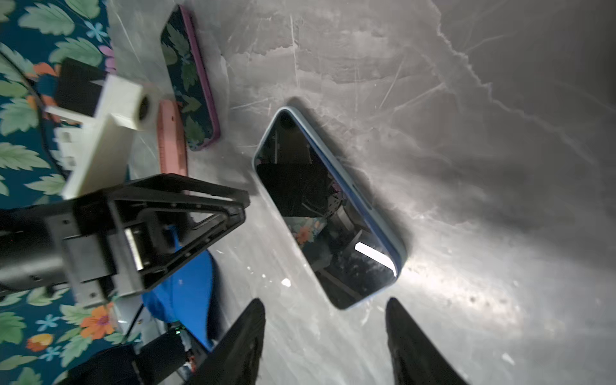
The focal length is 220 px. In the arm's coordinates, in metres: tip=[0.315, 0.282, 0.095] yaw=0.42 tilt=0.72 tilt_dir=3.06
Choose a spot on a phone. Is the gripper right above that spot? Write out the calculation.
Phone: at (354, 250)
Going straight down, the gripper lands at: (376, 255)
Error right in the image: about -0.017 m
Error up in the image: about -0.002 m
Image right, in the arm's axes = (cos(yaw), sin(yaw)) = (cos(0.42), sin(0.42)) = (0.913, 0.408)
Image up, in the arm's axes = (-sin(yaw), cos(yaw)) = (-0.408, 0.913)
Move = error right * image right + error up * image up = -0.017 * (0.913, 0.408) + (-0.002) * (-0.408, 0.913) = (-0.015, -0.009) m
Goal = tip + move = (0.315, 0.282) + (-0.015, -0.009) = (0.300, 0.273) m
Distance to move = sqrt((-0.015)^2 + (-0.009)^2) = 0.017 m
Lined up (within 0.02 m)? 0.017 < 0.02, so yes
